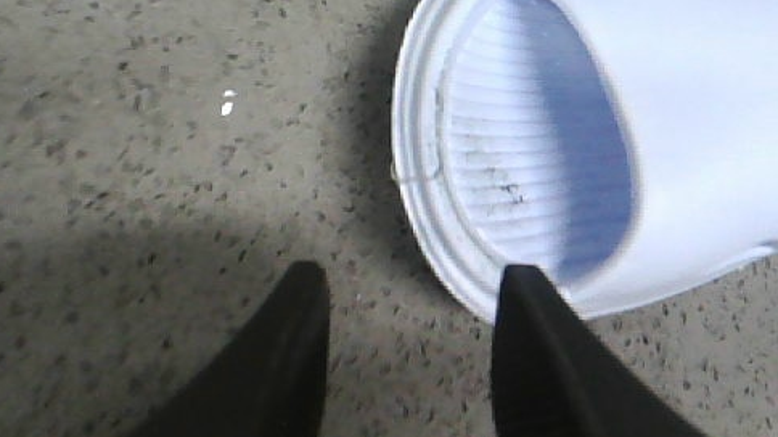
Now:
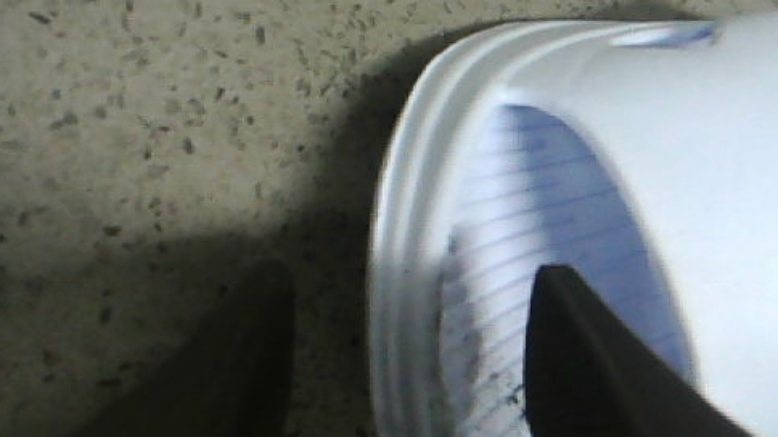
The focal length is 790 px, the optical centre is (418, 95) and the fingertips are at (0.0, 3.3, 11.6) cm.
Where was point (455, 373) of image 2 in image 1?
[455, 152]
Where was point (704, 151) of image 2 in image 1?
[656, 15]
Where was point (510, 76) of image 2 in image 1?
out of view
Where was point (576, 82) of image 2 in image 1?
out of view
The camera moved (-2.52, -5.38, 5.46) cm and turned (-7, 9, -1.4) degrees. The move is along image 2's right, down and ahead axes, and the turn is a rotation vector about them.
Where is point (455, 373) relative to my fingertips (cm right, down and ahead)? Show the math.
Match in image 1: (455, 152)
Lens distortion: small
With the camera's turn undone = (455, 152) rotated by (7, -9, 1.4) degrees = (330, 55)
Parallax in y = 55 − 373 = -318 px
Pixels from centre = 55 − 95 = -40 px
Depth = (focal length × move down − pixels from centre × move ahead) ÷ parallax = (790 × (-5.38) − (-40) × 5.46) ÷ (-318) = (-4250.2 − (-218.4)) ÷ (-318) = -4031.8 ÷ (-318) = 12.7 cm
Right of the camera = (x − centre x) × depth ÷ focal length = (455 − 418) × 12.7 ÷ 790 = 0.6 cm
Down from the camera = (y − centre y) × depth ÷ focal length = (373 − 95) × 12.7 ÷ 790 = 4.5 cm
Offset = (right, down, depth) − fingertips = (0.6, 4.5, 12.7) − (0.0, 3.3, 11.6) = (0.6, 1.2, 1.1) cm
Between the fingers? maybe
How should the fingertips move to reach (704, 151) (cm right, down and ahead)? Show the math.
Match in image 1: (656, 15)
Lens distortion: small
With the camera's turn undone = (656, 15) rotated by (7, -9, 1.4) degrees = (532, -76)
Parallax in y = -76 − 151 = -227 px
Pixels from centre = -76 − 95 = -171 px
Depth = (focal length × move down − pixels from centre × move ahead) ÷ parallax = (790 × (-5.38) − (-171) × 5.46) ÷ (-227) = (-4250.2 − (-933.66)) ÷ (-227) = -3316.54 ÷ (-227) = 14.6 cm
Right of the camera = (x − centre x) × depth ÷ focal length = (704 − 418) × 14.6 ÷ 790 = 5.3 cm
Down from the camera = (y − centre y) × depth ÷ focal length = (151 − 95) × 14.6 ÷ 790 = 1.0 cm
Offset = (right, down, depth) − fingertips = (5.3, 1.0, 14.6) − (0.0, 3.3, 11.6) = (5.3, -2.3, 3.0) cm
Between the fingers? no
